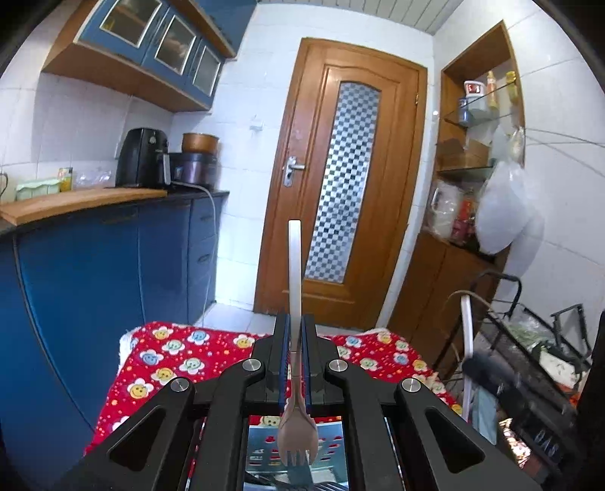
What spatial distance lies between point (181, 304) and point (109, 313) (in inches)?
21.26

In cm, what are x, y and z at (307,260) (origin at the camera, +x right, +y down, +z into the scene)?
(6.0, 1.0, 146.1)

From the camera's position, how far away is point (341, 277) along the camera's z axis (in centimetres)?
147.7

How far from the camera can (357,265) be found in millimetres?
1439

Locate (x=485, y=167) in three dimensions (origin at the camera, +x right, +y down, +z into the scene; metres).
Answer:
(0.751, -0.367, 0.655)

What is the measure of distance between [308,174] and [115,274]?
1.108 metres

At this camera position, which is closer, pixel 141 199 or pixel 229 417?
pixel 229 417

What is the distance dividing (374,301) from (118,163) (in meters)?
1.690

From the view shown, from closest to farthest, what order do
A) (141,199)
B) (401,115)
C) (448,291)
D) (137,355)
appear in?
1. (137,355)
2. (141,199)
3. (448,291)
4. (401,115)

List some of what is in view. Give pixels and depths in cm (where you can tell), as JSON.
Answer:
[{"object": "red flowered cloth", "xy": [182, 363], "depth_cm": 32.4}, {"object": "air fryer", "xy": [146, 159], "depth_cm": 79.2}, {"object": "wire rack", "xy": [529, 359]}, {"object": "shiny metal tray", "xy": [333, 450], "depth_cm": 19.0}, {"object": "metal spork", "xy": [295, 434], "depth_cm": 10.9}, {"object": "wooden door", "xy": [340, 181], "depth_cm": 130.8}]

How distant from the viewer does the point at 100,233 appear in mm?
477

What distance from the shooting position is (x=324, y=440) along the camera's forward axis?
180 millimetres

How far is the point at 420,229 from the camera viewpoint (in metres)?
1.320

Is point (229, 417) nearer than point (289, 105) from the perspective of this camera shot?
Yes

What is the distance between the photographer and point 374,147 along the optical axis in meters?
1.226

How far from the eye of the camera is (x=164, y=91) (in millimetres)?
808

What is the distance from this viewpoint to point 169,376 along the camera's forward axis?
0.287 meters

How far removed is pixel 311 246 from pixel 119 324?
1123 millimetres
